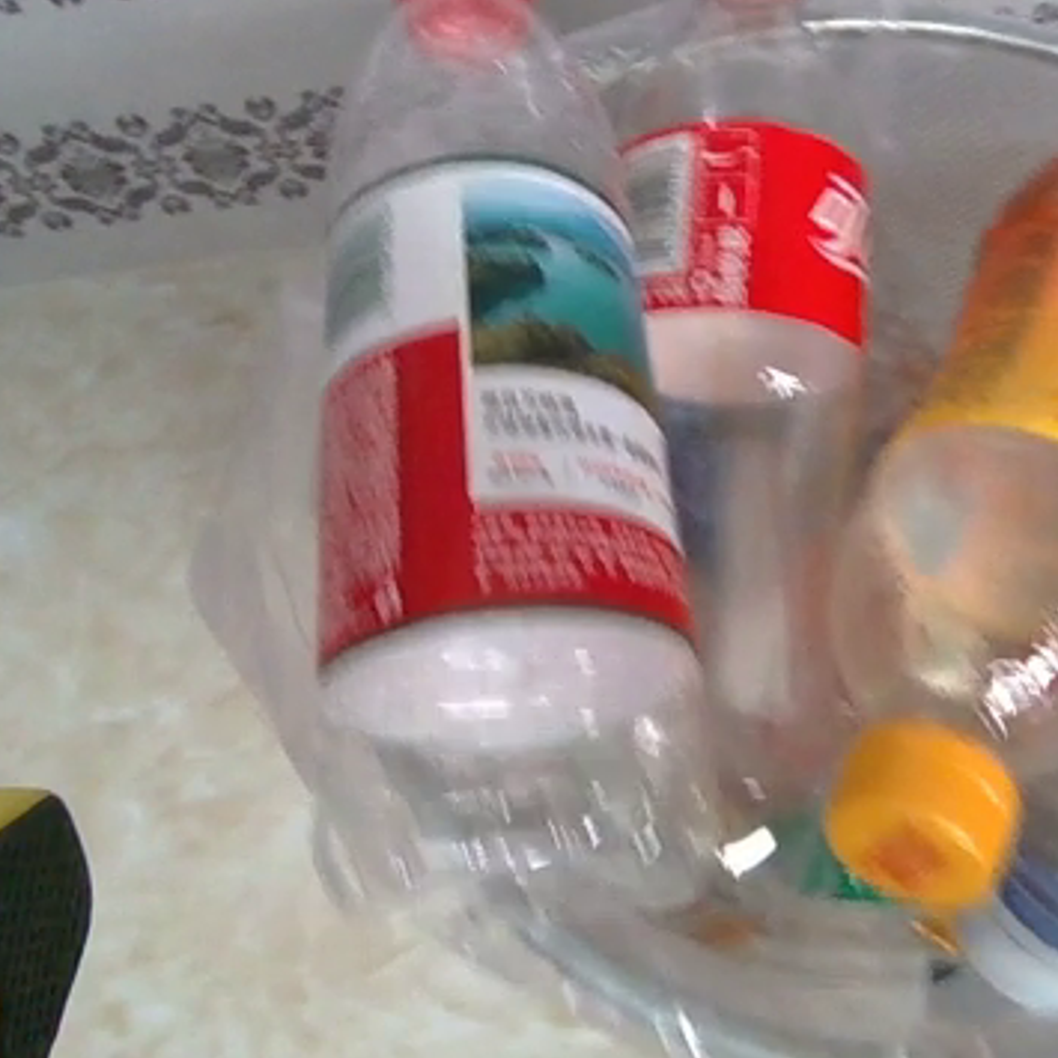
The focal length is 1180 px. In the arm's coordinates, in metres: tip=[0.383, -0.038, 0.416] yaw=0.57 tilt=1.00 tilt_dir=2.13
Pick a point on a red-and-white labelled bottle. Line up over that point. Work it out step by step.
Red-and-white labelled bottle: at (499, 454)
Where the gripper would land: (646, 1007)
Gap right in the picture ≈ -0.024 m
Gap up in the picture ≈ 0.072 m
Picture right, in the arm's axes = (cos(yaw), sin(yaw)) = (cos(0.57), sin(0.57)) = (0.842, 0.540)
Picture up, in the arm's axes = (-sin(yaw), cos(yaw)) = (-0.540, 0.842)
Move = gap right · picture right + gap up · picture up = -0.024 · (0.842, 0.540) + 0.072 · (-0.540, 0.842) = (-0.059, 0.048) m
New position = tip + move = (0.383, -0.038) + (-0.059, 0.048) = (0.324, 0.010) m
Distance to move = √((-0.059)² + 0.048²) = 0.076 m
Lined up before the move (within 0.02 m)? 0.076 ≥ 0.02, so no
